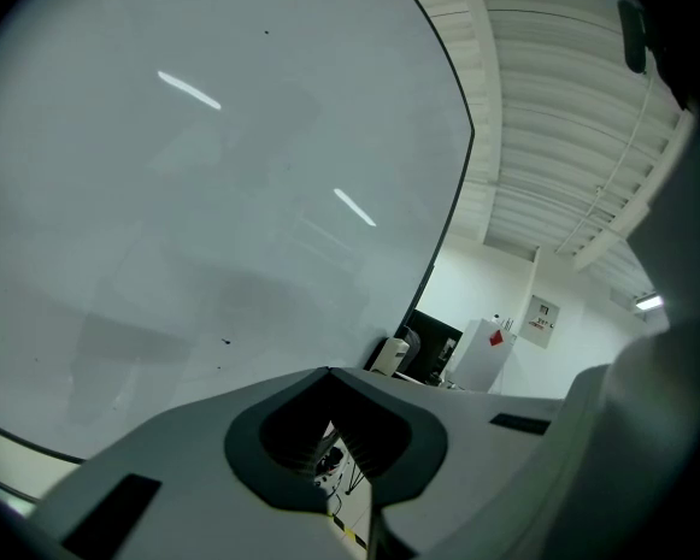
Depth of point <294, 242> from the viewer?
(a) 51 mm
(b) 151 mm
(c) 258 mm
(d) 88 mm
b
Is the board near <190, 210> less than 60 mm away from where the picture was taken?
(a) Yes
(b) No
b
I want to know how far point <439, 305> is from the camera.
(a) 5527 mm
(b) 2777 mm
b
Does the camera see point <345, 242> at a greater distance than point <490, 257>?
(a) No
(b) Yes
a
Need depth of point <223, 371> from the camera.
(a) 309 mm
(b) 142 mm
b
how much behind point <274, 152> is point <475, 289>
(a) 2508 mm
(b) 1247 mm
a
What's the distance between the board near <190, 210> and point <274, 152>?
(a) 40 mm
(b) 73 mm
b
